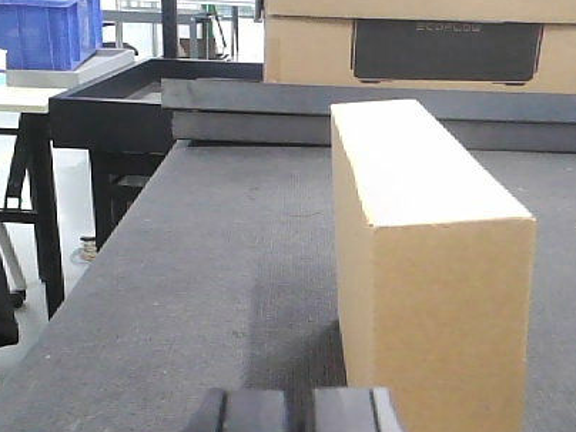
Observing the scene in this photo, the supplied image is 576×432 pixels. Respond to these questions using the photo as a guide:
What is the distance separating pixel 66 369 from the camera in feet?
1.380

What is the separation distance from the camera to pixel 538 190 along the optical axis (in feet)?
2.575

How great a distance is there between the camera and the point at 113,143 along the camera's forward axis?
136.2 cm

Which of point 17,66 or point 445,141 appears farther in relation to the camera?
point 17,66

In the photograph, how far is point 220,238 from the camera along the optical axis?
2.062 ft

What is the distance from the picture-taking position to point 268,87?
0.910 metres

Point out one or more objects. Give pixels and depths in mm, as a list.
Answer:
- blue crate (16,23): 1522 mm
- package (431,307): 235 mm

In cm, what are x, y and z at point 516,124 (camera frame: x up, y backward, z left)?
(11.9, -93.3, -30.0)

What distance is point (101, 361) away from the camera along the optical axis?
429 mm

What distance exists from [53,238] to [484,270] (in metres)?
1.329

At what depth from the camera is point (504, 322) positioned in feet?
0.777

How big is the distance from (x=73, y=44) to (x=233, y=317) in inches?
51.11

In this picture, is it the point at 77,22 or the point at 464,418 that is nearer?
the point at 464,418

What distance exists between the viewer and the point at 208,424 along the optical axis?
9.6cm

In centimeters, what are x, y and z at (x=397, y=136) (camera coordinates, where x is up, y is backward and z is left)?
(3.9, -34.4, -5.3)

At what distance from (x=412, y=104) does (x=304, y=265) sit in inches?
7.85

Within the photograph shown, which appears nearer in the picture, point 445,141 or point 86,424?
point 445,141

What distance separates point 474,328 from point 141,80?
5.478 feet
